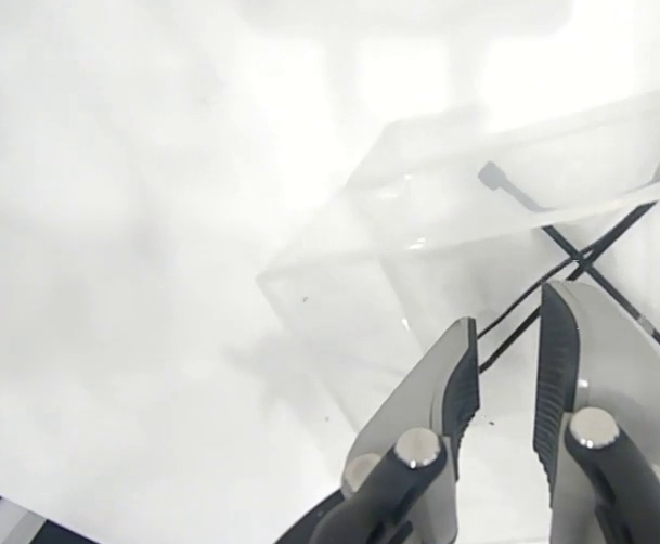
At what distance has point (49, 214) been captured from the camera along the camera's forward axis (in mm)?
163

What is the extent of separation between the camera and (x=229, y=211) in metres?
0.14

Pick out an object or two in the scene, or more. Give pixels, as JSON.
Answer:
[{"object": "black zip ties", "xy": [605, 248]}]

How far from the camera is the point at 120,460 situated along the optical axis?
22.0 centimetres

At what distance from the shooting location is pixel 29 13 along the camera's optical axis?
0.13 metres

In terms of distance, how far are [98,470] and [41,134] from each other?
13.8 cm

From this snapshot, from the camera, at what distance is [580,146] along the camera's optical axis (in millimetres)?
100

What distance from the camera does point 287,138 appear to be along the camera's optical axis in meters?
0.13

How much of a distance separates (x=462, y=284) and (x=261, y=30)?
72mm

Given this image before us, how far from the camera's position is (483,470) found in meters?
0.17

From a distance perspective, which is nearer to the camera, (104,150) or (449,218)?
(449,218)

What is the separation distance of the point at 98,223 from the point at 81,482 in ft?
0.43

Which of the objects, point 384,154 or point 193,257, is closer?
point 384,154

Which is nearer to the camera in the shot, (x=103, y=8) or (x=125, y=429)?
(x=103, y=8)

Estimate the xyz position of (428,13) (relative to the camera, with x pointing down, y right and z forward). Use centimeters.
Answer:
(-5.2, 2.1, 10.1)

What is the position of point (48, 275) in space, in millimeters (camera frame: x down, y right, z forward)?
(3, -74, 176)

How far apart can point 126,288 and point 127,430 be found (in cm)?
6.8

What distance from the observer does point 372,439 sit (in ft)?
0.29
